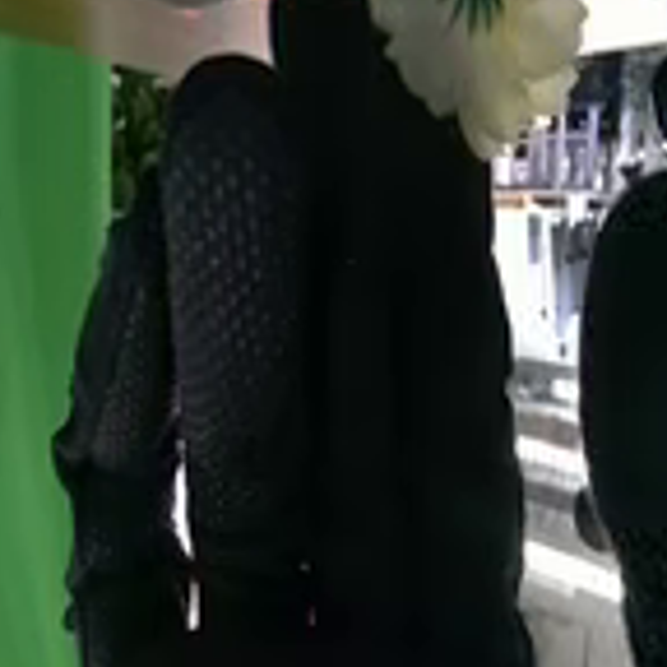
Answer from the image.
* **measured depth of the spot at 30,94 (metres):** 1.07
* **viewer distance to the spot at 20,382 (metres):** 1.12
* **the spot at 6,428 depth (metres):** 1.11
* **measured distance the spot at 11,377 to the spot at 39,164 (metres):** 0.27
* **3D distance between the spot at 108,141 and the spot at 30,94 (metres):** 0.18
